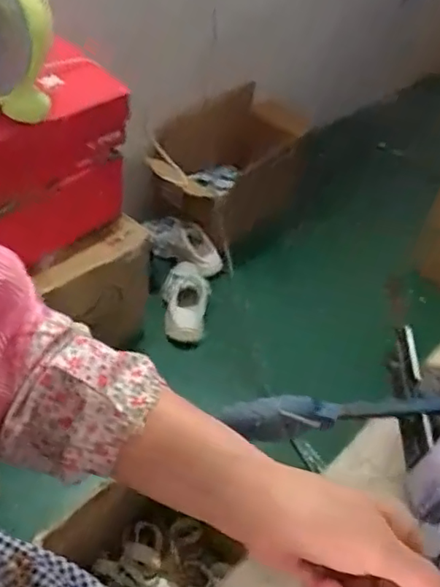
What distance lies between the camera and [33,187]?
1049 millimetres

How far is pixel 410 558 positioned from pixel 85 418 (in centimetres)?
19.7

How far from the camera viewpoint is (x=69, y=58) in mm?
1085

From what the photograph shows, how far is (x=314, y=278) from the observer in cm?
157.3

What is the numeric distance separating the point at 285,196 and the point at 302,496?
138.8 cm

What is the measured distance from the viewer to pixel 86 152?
1023 millimetres

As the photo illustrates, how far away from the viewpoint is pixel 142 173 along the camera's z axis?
1711 mm

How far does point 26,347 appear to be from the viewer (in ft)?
1.12

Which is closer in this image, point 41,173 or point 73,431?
point 73,431

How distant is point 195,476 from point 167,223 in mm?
1282

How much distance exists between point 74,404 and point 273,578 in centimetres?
17.6

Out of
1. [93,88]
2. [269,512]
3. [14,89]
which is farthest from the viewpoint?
[93,88]

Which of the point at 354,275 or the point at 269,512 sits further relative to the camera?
the point at 354,275

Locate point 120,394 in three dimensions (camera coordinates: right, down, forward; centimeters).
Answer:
(-6.0, 6.1, 34.3)

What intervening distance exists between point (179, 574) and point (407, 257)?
3.211 feet

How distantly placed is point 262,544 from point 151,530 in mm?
739

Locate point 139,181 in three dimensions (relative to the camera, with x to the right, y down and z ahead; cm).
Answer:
(-23.7, -32.2, 172.6)

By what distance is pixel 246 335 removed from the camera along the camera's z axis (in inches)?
61.95

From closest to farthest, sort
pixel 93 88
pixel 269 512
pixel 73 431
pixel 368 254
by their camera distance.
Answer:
pixel 269 512 → pixel 73 431 → pixel 93 88 → pixel 368 254

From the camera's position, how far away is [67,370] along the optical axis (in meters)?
0.33

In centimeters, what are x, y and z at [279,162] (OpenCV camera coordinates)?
(16.3, -35.3, 161.4)

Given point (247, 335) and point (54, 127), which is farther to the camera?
point (247, 335)

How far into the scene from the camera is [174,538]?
3.221 ft
